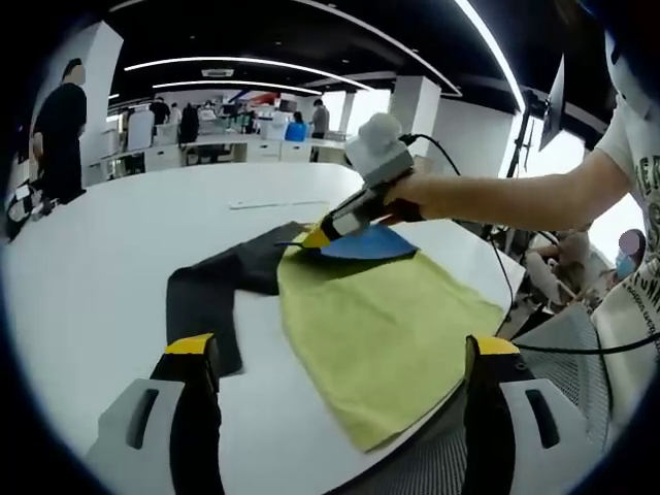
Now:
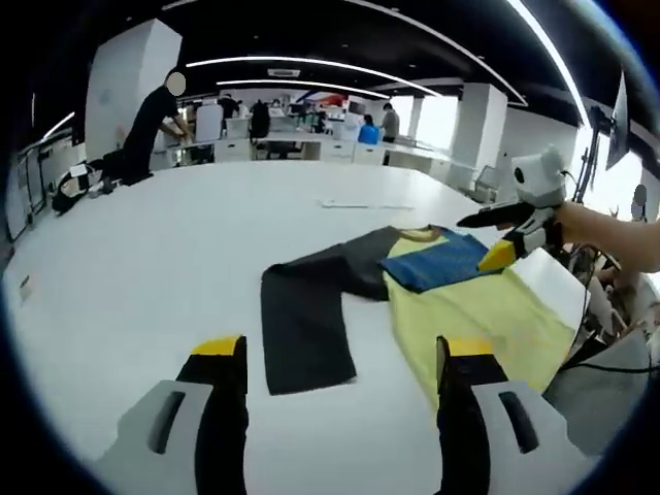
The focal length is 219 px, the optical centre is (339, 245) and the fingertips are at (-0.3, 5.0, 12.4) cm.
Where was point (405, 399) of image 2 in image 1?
[296, 389]
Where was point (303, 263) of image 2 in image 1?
[204, 264]
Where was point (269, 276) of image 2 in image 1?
[174, 280]
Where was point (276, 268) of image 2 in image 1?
[181, 272]
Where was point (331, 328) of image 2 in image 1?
[223, 324]
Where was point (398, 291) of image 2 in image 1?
[289, 284]
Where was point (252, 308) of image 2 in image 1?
[158, 313]
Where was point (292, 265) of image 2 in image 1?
[195, 267]
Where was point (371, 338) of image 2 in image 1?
[261, 332]
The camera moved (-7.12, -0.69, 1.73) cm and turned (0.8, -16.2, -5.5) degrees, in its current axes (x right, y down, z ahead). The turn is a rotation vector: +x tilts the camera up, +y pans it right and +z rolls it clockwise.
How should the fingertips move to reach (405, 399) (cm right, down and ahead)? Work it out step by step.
Same point in image 1: (296, 389)
Lens distortion: too large to triangulate
Depth ≈ 16.9 cm
Right of the camera ≈ 6.5 cm
Down from the camera ≈ 15.1 cm
Offset = (right, down, depth) − fingertips = (6.5, 15.1, 16.9) − (-0.3, 5.0, 12.4) = (6.8, 10.1, 4.5) cm
Between the fingers? no
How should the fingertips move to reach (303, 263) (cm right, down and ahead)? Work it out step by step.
Same point in image 1: (204, 264)
Lens distortion: too large to triangulate
Depth ≈ 31.5 cm
Right of the camera = (x − centre x) × depth ÷ focal length = (303 − 339) × 31.5 ÷ 219 = -5.2 cm
Down from the camera = (y − centre y) × depth ÷ focal length = (263 − 245) × 31.5 ÷ 219 = 2.6 cm
Offset = (right, down, depth) − fingertips = (-5.2, 2.6, 31.5) − (-0.3, 5.0, 12.4) = (-4.9, -2.4, 19.1) cm
Between the fingers? no
